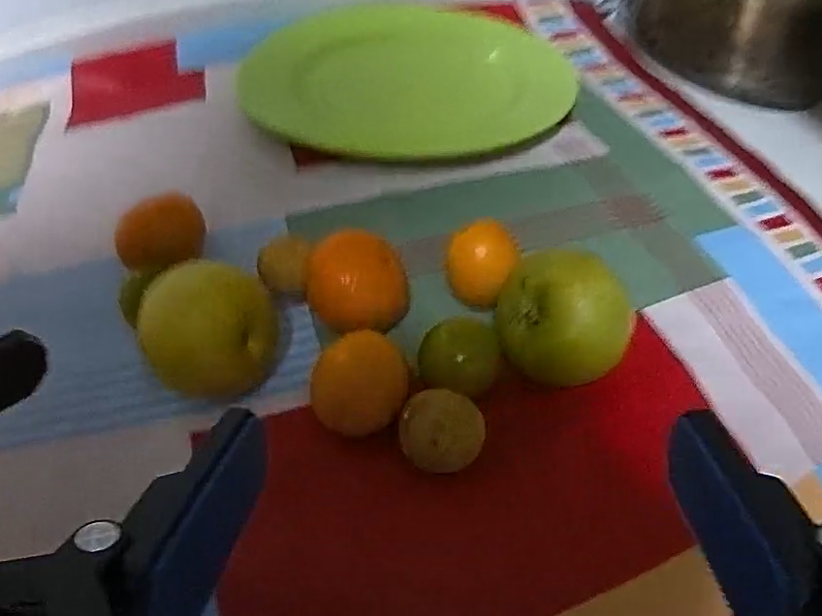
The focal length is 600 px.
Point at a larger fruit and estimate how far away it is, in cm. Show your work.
Position in the image: (563, 313)
Opposite edges: (515, 270), (612, 367)
Size in the image = √((612 − 515)² + (367 − 270)²) = 137 px
Actual size ≈ 4.8 cm
Depth = focal length × actual size ÷ size in the image = 600 × 4.8 ÷ 137 = 21.0 cm
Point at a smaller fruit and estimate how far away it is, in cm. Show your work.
Position in the image: (439, 421)
Opposite edges: (398, 431), (485, 431)
Size in the image = 485 − 398 = 87 px
Actual size ≈ 2.7 cm
Depth = focal length × actual size ÷ size in the image = 600 × 2.7 ÷ 87 = 18.6 cm
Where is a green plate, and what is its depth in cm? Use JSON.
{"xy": [359, 80], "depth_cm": 38.1}
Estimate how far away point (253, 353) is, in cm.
18.9
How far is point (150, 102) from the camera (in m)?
0.360
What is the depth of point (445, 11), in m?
0.450
